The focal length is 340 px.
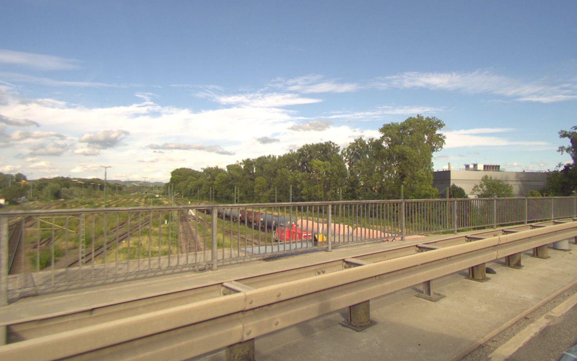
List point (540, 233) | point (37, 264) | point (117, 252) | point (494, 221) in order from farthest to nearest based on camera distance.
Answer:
point (117, 252), point (37, 264), point (494, 221), point (540, 233)

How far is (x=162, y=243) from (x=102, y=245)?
462 inches

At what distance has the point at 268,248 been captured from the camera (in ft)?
192

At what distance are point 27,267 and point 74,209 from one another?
52708 mm

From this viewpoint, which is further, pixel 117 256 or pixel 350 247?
pixel 350 247

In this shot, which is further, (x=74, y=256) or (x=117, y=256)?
(x=74, y=256)

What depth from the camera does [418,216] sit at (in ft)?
28.3

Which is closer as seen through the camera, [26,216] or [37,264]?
[26,216]

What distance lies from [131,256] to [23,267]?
12640 millimetres

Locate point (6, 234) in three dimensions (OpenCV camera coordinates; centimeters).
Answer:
(-303, 55, 377)

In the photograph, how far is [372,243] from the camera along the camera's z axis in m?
49.8

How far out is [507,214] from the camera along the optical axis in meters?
11.6

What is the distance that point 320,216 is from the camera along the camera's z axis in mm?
6679

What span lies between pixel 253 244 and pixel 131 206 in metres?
61.2

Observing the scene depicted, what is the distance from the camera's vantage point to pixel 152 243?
60.5 m

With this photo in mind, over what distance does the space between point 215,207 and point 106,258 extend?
5216cm

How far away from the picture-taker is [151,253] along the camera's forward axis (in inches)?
1960

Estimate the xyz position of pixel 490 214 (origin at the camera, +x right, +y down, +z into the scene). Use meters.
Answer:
(6.51, 1.05, 10.83)

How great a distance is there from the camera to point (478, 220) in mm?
10445

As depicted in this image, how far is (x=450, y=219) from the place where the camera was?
9.56m

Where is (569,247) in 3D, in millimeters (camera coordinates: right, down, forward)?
(6043, 1389, 7180)

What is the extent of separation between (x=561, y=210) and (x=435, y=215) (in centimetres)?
925

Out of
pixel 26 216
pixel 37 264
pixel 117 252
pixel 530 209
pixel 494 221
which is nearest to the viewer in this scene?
pixel 26 216
